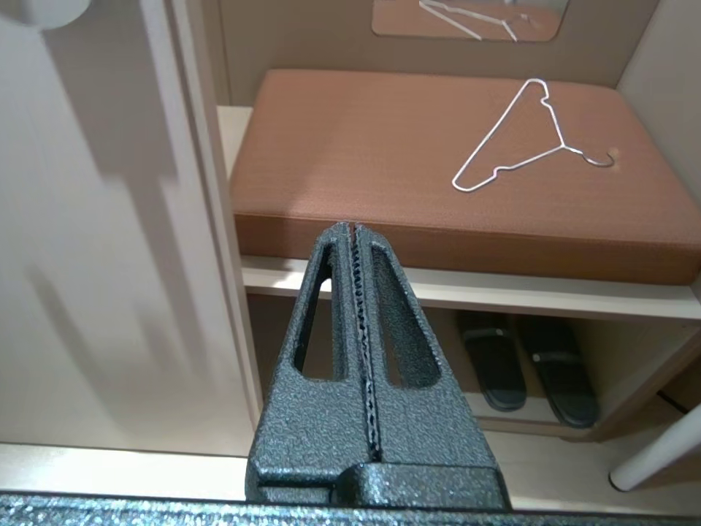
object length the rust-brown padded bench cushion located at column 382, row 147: 677 mm
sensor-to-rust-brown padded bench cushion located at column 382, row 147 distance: 763 mm
